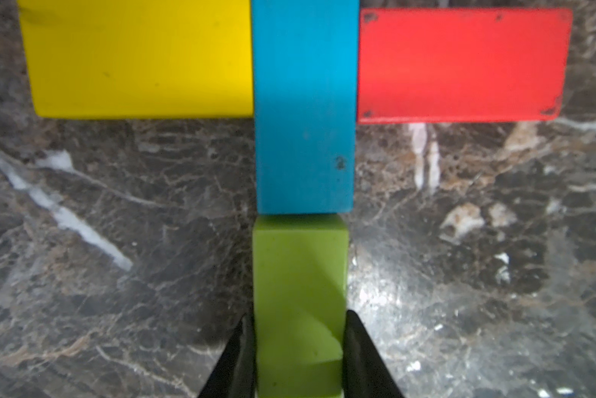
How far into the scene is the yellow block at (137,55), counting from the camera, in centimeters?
Maybe 6.9 centimeters.

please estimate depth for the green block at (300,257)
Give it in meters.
Depth: 0.081 meters.

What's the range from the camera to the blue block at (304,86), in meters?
About 0.071 meters from the camera.

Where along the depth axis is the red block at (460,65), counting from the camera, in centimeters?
Looks like 7.2 centimeters.

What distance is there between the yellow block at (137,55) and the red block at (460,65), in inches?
They're about 3.5 inches apart.

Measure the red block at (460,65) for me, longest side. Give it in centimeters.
6.0 centimeters end to end.

